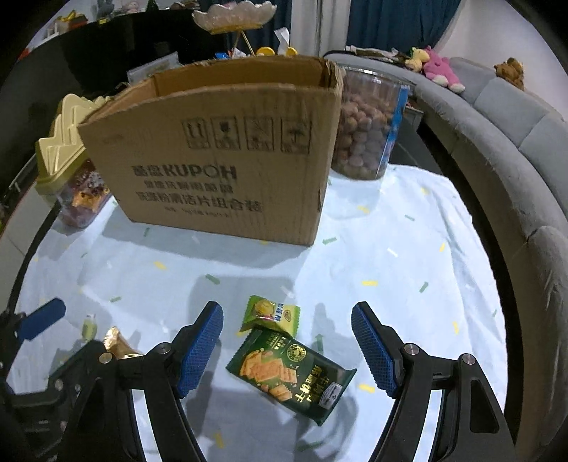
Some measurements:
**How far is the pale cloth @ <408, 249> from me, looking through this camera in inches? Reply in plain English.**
I'd say 8.5 inches.

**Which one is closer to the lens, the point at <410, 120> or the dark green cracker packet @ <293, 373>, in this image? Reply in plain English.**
It looks like the dark green cracker packet @ <293, 373> is nearer.

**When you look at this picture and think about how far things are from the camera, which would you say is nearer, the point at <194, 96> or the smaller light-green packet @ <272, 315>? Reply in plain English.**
The point at <194, 96> is closest.

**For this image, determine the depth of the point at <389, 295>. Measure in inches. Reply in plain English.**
Looks like 7.3 inches.

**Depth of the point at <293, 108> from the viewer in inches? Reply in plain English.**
The depth is 3.9 inches.

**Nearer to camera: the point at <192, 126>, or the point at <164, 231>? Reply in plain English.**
Going with the point at <192, 126>.

